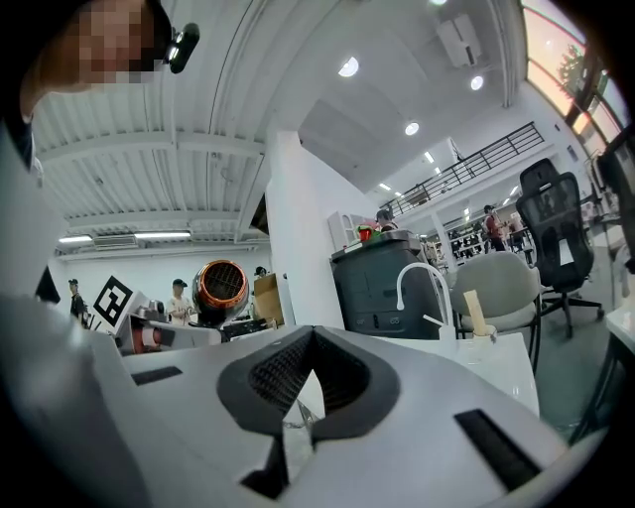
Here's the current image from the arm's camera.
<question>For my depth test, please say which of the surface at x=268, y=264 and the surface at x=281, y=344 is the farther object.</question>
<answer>The surface at x=268, y=264.</answer>
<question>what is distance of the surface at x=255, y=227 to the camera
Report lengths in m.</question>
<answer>About 3.48m.</answer>
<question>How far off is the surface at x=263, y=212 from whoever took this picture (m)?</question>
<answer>About 3.11m.</answer>
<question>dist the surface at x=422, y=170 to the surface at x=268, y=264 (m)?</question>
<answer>About 6.55m.</answer>
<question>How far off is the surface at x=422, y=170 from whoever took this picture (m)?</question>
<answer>About 4.67m.</answer>
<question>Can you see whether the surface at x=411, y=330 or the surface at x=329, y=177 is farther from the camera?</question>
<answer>The surface at x=329, y=177.</answer>
